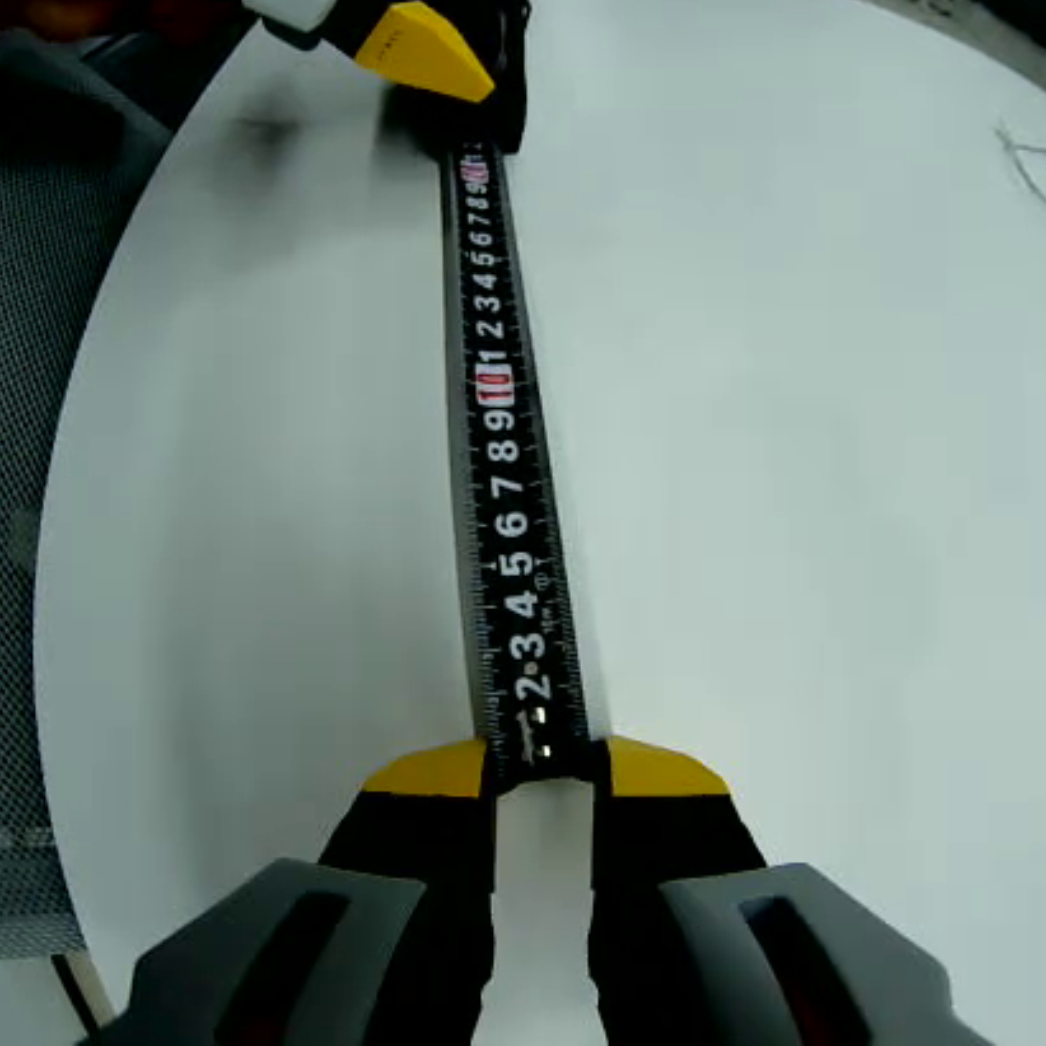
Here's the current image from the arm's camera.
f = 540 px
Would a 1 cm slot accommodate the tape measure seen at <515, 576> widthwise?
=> No
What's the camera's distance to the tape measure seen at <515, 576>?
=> Depth: 11.8 cm.
